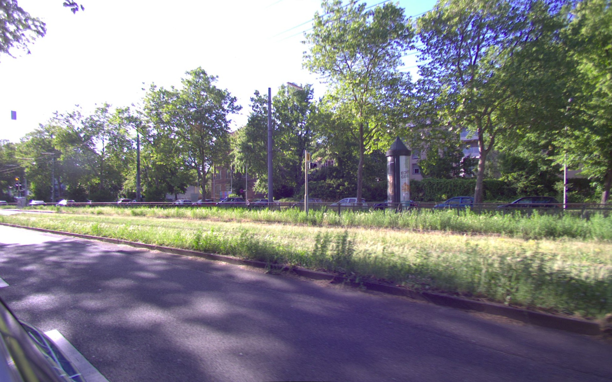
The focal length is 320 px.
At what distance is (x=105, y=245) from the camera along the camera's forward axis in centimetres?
971

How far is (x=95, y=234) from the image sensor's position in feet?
36.9

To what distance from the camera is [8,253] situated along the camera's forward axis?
28.6ft

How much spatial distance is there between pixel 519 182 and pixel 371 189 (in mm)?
16052

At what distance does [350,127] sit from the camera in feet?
98.1

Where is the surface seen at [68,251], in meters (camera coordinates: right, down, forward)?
(-6.39, 1.65, 8.74)

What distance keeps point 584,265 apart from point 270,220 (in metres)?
11.9

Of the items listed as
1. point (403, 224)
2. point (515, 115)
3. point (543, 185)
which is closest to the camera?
point (403, 224)

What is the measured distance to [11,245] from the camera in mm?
9974

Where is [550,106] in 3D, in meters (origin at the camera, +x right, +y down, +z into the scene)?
(13.30, -4.35, 17.00)

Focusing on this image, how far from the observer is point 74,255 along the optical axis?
26.3 ft

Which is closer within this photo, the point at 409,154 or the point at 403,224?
the point at 403,224

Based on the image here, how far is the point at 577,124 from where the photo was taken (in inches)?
648

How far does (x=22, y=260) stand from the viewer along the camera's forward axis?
25.3ft

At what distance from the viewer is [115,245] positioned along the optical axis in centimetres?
950

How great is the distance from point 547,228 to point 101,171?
211ft

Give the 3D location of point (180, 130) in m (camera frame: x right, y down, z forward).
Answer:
(-17.68, -8.44, 46.75)

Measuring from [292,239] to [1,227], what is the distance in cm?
1790

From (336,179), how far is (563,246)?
120 feet

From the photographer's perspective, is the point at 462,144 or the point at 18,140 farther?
the point at 18,140

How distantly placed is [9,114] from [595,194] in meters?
46.4

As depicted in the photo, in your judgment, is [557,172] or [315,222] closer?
[315,222]

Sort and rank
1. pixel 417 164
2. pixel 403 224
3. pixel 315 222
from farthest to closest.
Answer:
pixel 417 164
pixel 315 222
pixel 403 224
